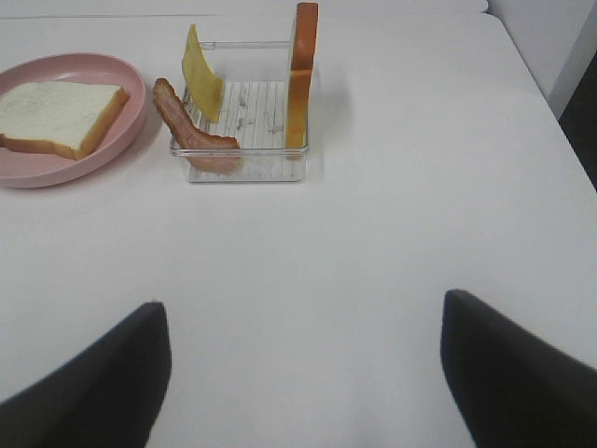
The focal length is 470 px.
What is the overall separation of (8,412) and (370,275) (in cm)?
34.6

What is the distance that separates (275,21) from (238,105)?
19.1cm

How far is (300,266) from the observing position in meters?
0.41

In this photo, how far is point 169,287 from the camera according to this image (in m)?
0.40

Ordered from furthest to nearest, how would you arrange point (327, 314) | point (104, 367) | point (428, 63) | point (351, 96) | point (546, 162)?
point (428, 63) > point (351, 96) > point (546, 162) > point (327, 314) > point (104, 367)

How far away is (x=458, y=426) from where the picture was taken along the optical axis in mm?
322

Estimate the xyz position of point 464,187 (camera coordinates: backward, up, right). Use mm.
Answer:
(-464, 19, 164)

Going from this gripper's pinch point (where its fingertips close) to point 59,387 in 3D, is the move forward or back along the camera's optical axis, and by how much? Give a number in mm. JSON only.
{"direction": "back", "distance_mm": 42}

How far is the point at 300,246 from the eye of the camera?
1.382ft

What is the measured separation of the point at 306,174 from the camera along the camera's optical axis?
480 millimetres

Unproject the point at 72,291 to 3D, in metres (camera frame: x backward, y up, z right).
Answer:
(-0.396, -0.072, -0.190)

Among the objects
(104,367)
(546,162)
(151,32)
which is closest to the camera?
(104,367)

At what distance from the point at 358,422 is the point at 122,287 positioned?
0.22 metres

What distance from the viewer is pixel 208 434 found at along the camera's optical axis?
0.32 metres

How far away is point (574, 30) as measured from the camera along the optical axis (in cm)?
50.5

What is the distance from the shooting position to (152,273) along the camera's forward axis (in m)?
0.41

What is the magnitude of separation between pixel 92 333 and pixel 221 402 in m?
0.12

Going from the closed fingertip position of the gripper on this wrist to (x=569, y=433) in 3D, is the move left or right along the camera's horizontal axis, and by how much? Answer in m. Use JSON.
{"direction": "right", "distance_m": 0.040}

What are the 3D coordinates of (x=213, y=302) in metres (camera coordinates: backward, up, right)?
(-0.386, -0.080, -0.070)

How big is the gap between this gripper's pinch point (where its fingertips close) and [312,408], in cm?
23.8

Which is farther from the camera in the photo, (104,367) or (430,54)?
(430,54)

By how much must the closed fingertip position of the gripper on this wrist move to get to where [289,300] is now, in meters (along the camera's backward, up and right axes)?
(-0.266, -0.046, -0.007)

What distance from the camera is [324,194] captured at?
0.46 m

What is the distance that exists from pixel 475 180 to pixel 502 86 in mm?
171

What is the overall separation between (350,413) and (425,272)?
136 mm

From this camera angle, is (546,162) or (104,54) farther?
(104,54)

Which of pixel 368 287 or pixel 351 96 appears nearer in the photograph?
pixel 368 287
